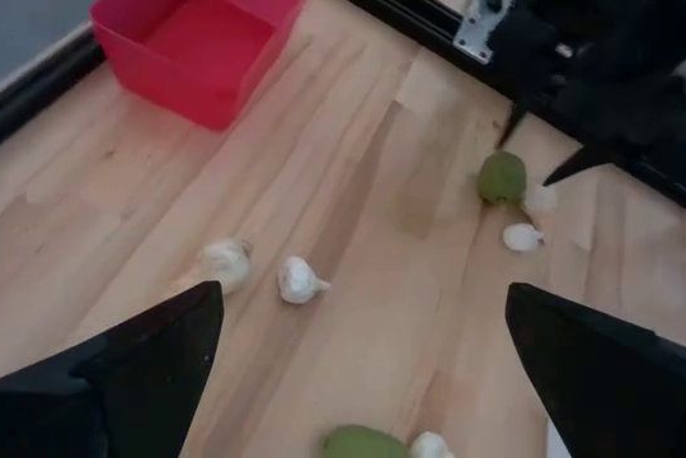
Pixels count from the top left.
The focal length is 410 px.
In a horizontally flipped copy of this photo, is the garlic bulb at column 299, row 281 to the left or right of the green fruit at column 502, row 176?
Right.
With pixel x growing to the right, is the x of the green fruit at column 502, row 176 minus the x of the garlic bulb positive or negative?
Positive.
If you index the photo as a matrix with rows counted from the top, does the garlic bulb sit in an earlier row than the green fruit at column 502, row 176?
No.
